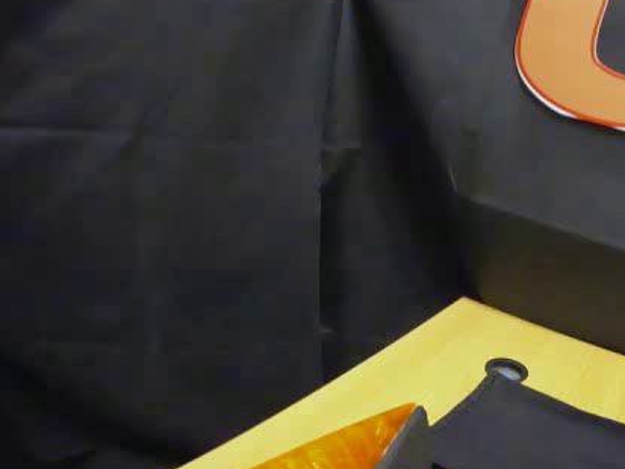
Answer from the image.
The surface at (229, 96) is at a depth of 68.4 centimetres.
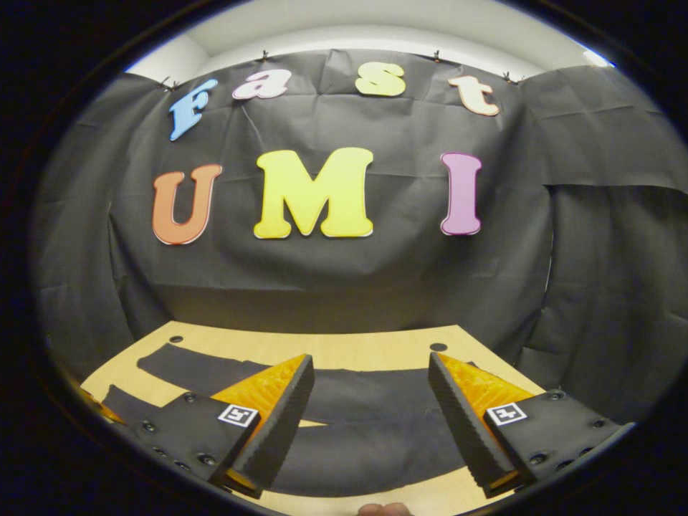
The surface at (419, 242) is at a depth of 65.9 centimetres.
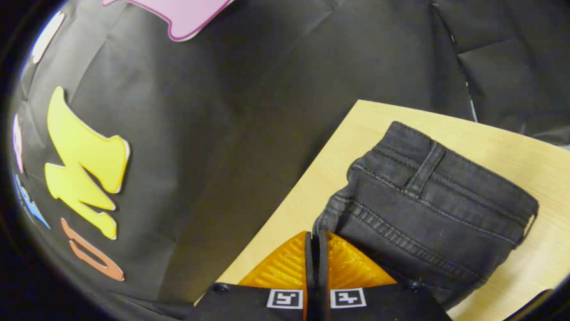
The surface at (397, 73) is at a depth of 38.2 centimetres.
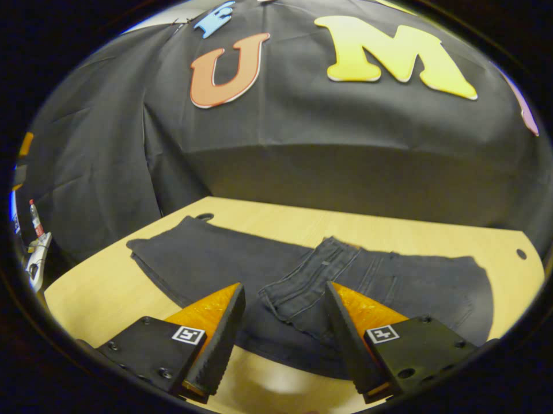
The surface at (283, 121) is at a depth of 39.1 centimetres.
